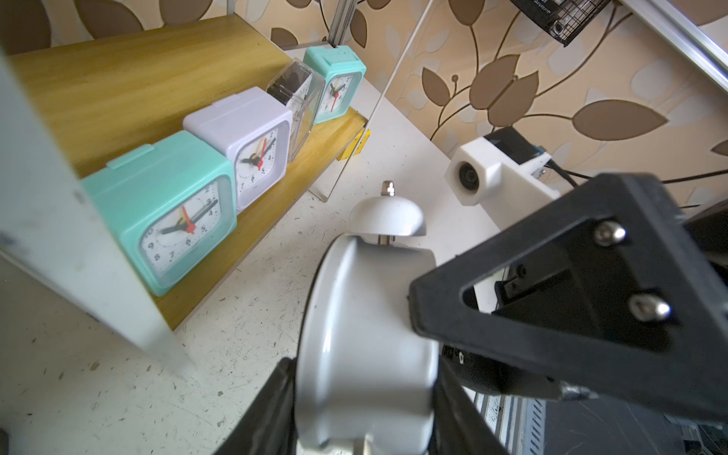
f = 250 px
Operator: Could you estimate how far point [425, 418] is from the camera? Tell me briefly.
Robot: The camera is 7.3cm from point [425, 418].
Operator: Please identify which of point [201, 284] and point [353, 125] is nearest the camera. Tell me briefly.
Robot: Point [201, 284] is in front.
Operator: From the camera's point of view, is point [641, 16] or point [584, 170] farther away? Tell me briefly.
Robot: Point [584, 170] is deeper.
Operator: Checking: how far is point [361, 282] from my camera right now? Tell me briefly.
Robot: I'd estimate 8.3cm.
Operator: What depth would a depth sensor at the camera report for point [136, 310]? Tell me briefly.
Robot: It's roughly 8.1cm from the lens.
